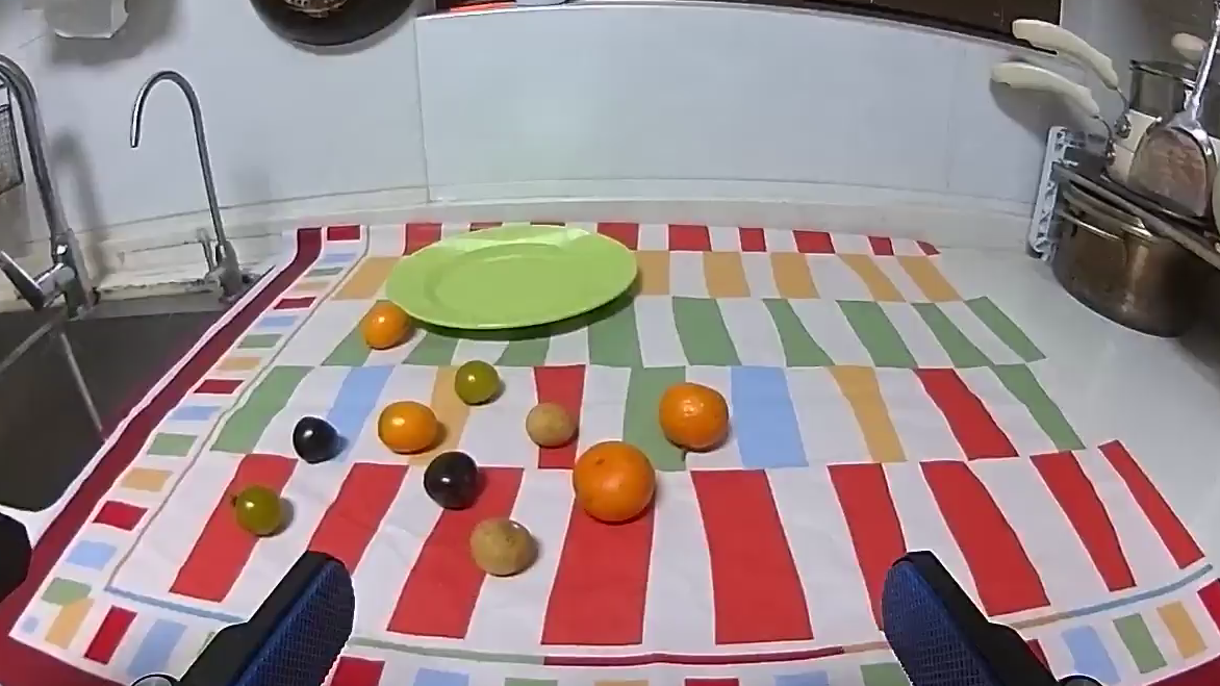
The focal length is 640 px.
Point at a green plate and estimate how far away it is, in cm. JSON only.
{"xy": [507, 276], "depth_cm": 57.9}
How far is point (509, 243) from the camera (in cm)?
62.1
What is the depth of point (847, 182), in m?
0.655
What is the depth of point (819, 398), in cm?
41.3
